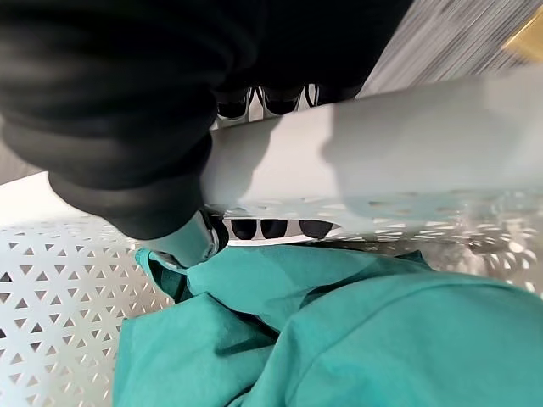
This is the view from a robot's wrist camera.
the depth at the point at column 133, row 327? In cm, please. 18.7 centimeters
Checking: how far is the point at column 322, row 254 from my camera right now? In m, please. 0.131 meters
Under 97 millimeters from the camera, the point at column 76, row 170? yes
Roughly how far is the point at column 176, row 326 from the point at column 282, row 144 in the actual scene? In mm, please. 138 millimeters
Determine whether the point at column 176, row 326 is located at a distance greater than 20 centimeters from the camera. no
